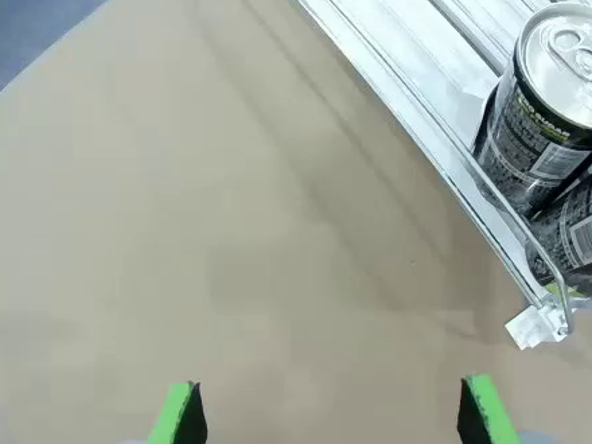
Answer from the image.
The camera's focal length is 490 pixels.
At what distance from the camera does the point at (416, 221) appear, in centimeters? 26.3 centimeters
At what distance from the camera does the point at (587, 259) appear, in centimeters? 16.4 centimeters
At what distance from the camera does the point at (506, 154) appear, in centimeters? 18.6 centimeters
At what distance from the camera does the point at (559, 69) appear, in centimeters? 13.7 centimeters
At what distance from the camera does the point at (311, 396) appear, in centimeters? 25.4 centimeters
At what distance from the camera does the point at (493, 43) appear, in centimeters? 26.8 centimeters
